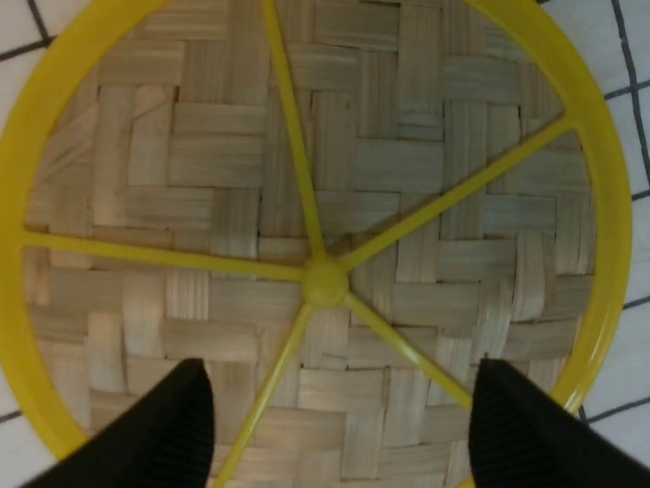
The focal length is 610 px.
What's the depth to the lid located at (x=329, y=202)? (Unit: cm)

19.0cm

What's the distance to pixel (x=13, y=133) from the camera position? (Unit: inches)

7.5in

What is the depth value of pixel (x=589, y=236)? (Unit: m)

0.203m

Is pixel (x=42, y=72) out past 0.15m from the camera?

yes

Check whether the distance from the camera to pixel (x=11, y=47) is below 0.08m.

no

